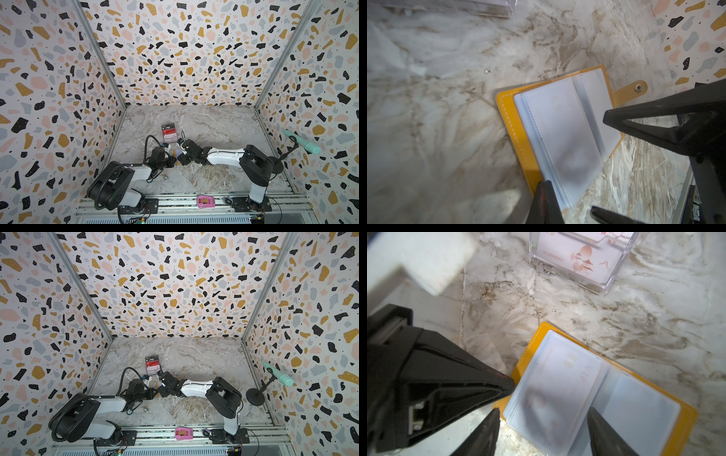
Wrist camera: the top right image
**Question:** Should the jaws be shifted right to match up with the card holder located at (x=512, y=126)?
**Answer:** No

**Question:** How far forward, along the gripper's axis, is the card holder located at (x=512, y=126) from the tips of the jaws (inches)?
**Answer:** 0.7

